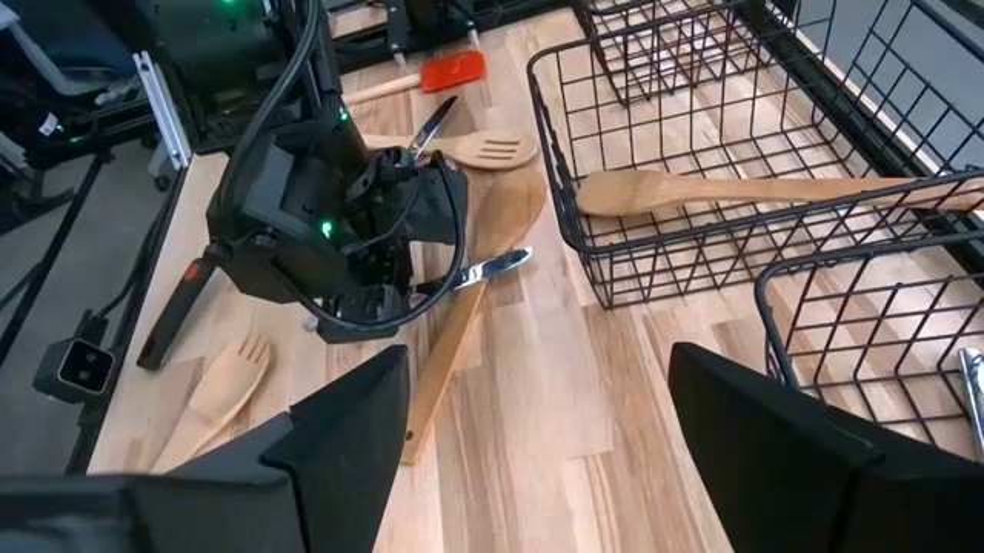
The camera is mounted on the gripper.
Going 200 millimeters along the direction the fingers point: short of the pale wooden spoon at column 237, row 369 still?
Yes.
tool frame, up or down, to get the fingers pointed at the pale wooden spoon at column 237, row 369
Down.
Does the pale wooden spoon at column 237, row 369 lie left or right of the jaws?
Left.
